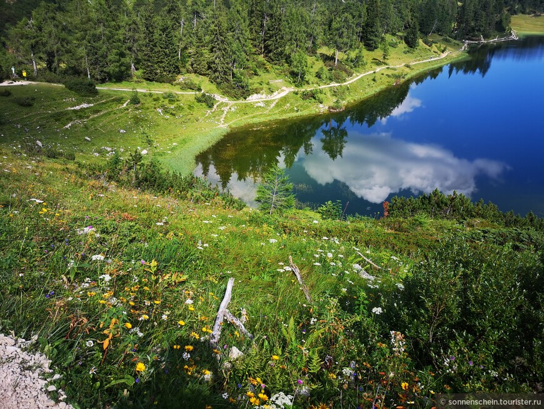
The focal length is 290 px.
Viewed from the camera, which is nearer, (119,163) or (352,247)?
(352,247)

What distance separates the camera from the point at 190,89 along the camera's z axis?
52.2 meters

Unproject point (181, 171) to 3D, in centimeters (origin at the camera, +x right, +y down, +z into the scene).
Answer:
(-966, -352, 3120)

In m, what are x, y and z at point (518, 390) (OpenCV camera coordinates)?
(2.84, 2.13, 3.38)

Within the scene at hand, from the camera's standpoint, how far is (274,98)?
2271 inches

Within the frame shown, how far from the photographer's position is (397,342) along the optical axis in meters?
4.31

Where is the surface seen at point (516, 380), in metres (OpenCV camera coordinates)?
(2.98, 2.14, 3.58)

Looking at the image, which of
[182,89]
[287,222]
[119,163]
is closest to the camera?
[287,222]

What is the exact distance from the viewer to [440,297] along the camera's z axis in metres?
4.40

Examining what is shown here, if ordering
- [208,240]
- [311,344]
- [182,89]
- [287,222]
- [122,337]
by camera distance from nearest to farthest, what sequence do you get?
[122,337] < [311,344] < [208,240] < [287,222] < [182,89]

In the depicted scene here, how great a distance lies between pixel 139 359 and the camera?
3391 mm

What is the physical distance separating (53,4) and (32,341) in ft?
252

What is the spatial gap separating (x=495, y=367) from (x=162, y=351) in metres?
4.32

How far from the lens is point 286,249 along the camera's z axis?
854 cm

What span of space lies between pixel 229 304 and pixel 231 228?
14.0 feet

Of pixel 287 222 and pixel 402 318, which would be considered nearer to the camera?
pixel 402 318

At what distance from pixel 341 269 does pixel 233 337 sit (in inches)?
166

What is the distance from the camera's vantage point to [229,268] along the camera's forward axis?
6.56m

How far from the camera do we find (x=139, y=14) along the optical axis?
222 ft

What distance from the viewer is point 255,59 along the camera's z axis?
69.1 m

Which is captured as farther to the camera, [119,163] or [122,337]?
[119,163]

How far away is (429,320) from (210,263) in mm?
4363

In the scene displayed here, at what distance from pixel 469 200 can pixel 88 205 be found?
2647 centimetres
